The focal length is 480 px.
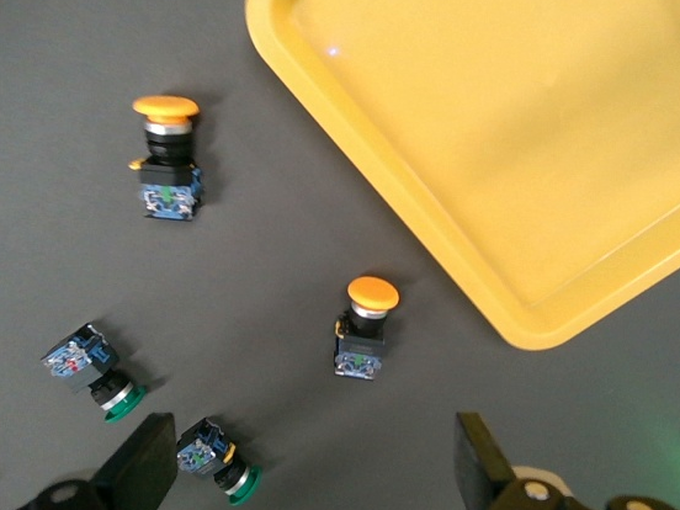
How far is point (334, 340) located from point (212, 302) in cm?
10.5

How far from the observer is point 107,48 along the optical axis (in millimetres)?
309

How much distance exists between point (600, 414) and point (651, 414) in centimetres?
4.8

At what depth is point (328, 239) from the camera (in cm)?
36.5

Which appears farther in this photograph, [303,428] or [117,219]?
[303,428]

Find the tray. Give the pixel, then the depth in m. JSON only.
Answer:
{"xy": [532, 125], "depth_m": 0.330}

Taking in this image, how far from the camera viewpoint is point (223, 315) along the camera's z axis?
0.39 meters

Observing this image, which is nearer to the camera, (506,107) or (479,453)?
(479,453)

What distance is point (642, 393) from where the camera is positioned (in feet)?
1.41

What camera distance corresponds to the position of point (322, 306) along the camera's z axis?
1.273 ft

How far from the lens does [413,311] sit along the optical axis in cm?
39.2

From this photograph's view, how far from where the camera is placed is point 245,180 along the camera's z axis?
13.62 inches

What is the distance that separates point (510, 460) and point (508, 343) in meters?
0.14

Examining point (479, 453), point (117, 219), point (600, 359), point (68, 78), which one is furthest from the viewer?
point (600, 359)

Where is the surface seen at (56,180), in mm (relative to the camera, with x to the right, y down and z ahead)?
(-206, -54, 343)

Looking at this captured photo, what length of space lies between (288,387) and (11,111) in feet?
0.97

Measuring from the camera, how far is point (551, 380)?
0.42m

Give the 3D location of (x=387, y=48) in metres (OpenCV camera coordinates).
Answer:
(0.031, -0.133, 0.309)
